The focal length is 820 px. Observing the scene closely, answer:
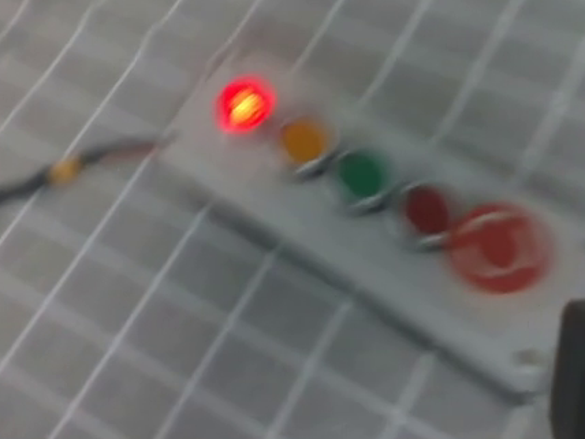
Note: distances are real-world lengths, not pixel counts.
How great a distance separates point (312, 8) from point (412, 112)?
101 millimetres

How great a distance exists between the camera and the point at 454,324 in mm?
344

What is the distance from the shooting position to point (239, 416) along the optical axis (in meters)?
0.407

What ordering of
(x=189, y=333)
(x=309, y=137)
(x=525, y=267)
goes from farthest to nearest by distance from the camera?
(x=189, y=333), (x=309, y=137), (x=525, y=267)

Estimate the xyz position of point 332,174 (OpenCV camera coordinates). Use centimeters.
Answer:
(1.8, -2.1, 37.6)

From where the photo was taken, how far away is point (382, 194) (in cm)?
36.4

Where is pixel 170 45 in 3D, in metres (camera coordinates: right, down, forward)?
(-0.076, -0.109, 0.516)

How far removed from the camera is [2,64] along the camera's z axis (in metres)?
0.534

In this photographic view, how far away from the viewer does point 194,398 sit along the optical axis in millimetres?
414

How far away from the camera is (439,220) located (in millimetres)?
352

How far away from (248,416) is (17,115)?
243 mm

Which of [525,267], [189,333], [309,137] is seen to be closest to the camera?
[525,267]

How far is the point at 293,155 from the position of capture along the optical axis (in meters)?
0.381

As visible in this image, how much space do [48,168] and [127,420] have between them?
16.1cm

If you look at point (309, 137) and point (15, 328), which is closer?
point (309, 137)

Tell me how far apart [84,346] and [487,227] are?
22.1cm

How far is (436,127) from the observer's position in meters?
0.455

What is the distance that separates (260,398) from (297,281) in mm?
63

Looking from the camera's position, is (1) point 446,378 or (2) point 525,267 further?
(1) point 446,378

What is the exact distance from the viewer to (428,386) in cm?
39.7

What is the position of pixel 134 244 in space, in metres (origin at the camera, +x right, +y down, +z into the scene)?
(-0.087, 0.014, 0.458)

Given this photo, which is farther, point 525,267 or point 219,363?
point 219,363

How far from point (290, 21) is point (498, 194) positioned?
0.206 m
